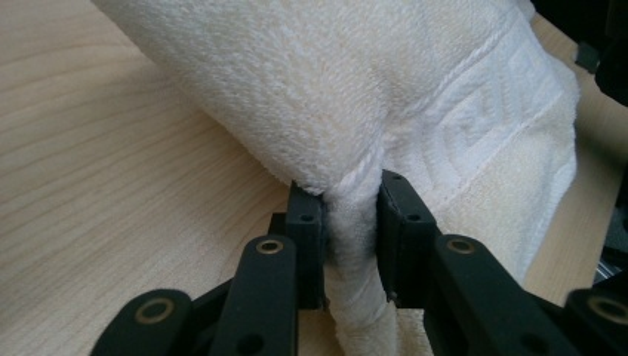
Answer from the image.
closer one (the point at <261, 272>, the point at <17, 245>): the point at <261, 272>
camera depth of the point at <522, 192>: 13.3 centimeters
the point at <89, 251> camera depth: 11.2 centimeters
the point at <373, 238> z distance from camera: 9.3 centimeters
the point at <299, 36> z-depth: 8.1 centimeters
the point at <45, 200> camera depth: 11.6 centimeters
